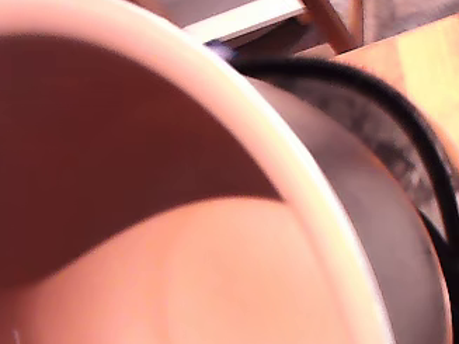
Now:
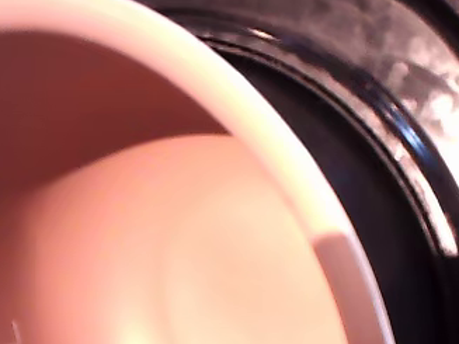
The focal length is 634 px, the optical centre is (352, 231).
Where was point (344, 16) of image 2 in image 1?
[338, 111]
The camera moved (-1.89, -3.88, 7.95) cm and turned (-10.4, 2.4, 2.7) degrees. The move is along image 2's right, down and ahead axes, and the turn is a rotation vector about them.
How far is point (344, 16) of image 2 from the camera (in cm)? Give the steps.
Match in image 1: (338, 111)
Lens distortion: small
With the camera's turn undone = (338, 111) rotated by (10.4, -2.4, -2.7) degrees = (301, -13)
Shift in x = 301 - 344 = -43 px
Pixels from centre = 301 - 352 = -51 px
Depth = (focal length · move right - pixels from centre · move ahead) / shift = (634 · (-1.89) - (-51) · 7.95) / (-43) = (-1198.26 - (-405.45)) / (-43) = -792.81 / (-43) = 18.4 cm
